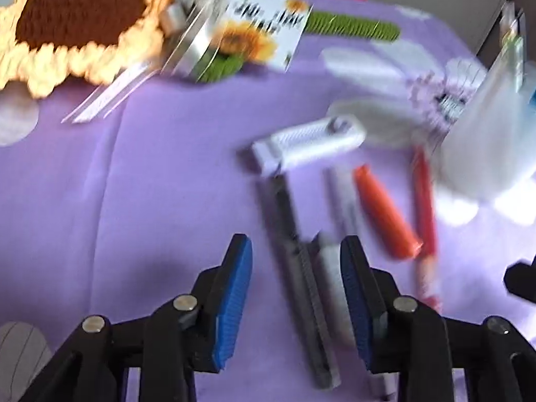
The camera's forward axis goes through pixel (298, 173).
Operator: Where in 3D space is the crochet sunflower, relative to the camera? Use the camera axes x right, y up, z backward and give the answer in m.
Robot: (-0.170, 0.111, -0.177)
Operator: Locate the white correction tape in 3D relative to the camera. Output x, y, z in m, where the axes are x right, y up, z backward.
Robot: (0.006, 0.016, -0.202)
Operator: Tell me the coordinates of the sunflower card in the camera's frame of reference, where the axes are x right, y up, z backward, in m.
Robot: (-0.035, 0.110, -0.246)
